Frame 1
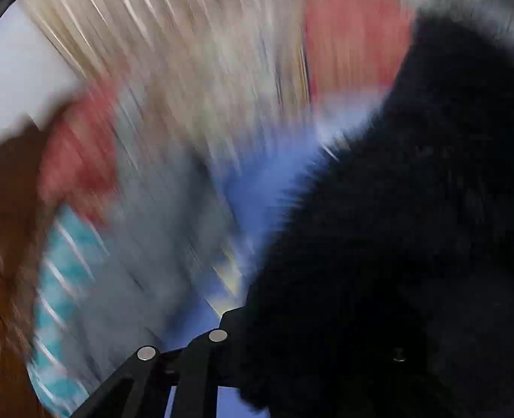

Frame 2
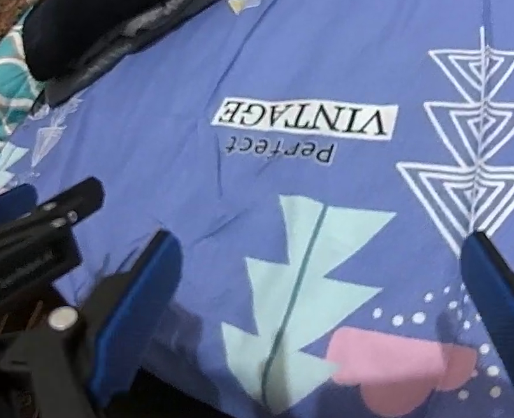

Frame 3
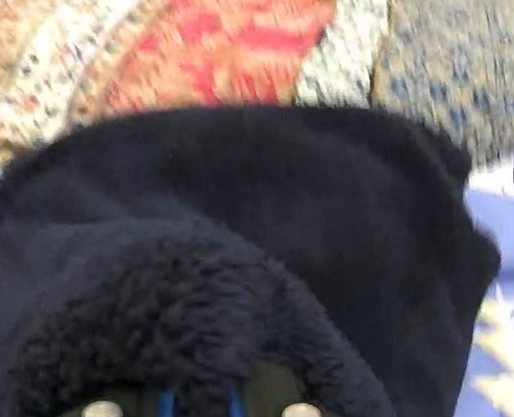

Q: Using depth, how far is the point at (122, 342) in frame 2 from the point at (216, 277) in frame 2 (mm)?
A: 196
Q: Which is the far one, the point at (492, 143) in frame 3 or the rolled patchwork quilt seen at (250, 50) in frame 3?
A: rolled patchwork quilt seen at (250, 50) in frame 3
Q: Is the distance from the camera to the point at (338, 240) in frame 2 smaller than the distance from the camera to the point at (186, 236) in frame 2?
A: yes
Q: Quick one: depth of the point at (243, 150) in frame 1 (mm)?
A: 367
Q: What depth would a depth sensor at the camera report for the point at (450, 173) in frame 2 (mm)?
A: 238
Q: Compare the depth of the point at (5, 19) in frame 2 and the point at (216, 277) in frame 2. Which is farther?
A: point at (5, 19) in frame 2
